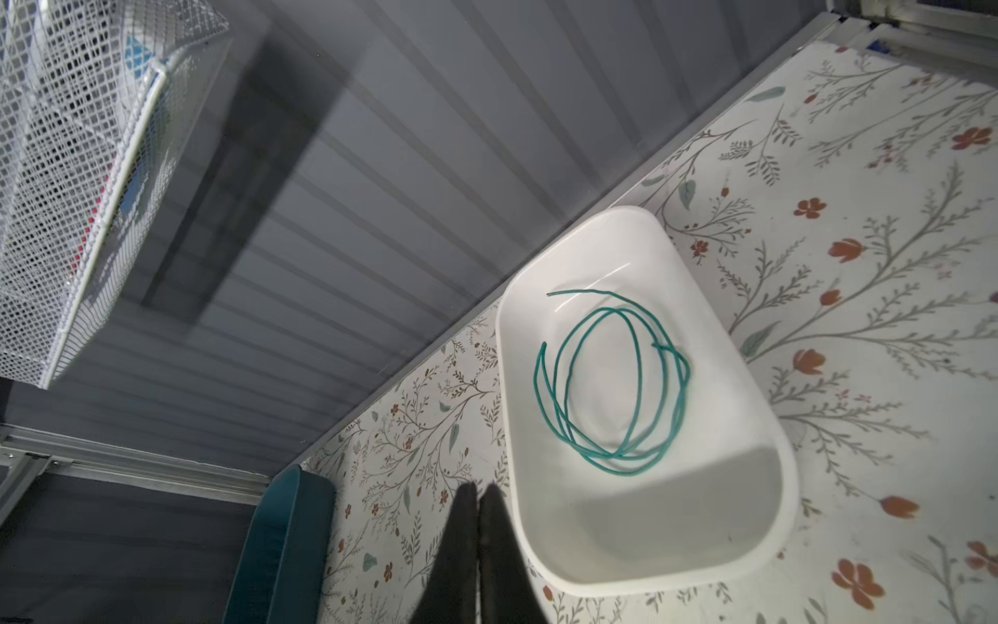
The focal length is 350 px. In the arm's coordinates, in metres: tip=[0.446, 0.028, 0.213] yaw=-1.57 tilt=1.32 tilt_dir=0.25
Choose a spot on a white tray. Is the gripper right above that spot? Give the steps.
White tray: at (674, 529)
Spot straight below the gripper: (671, 565)
Offset right in the image ≈ -0.012 m
Offset up in the image ≈ 0.025 m
Image right, in the arm's axes = (cos(yaw), sin(yaw)) = (cos(-1.57), sin(-1.57)) = (0.001, -1.000)
Image up, in the arm's axes = (-sin(yaw), cos(yaw)) = (1.000, 0.001)
Move = offset right × image right + offset up × image up = -0.012 × (0.001, -1.000) + 0.025 × (1.000, 0.001) = (0.025, 0.012) m
Target = tip + move = (0.446, 0.028) + (0.025, 0.012) = (0.471, 0.040) m
Distance to move = √(0.025² + 0.012²) = 0.028 m
Lined up (within 0.02 m)? 0.028 ≥ 0.02, so no
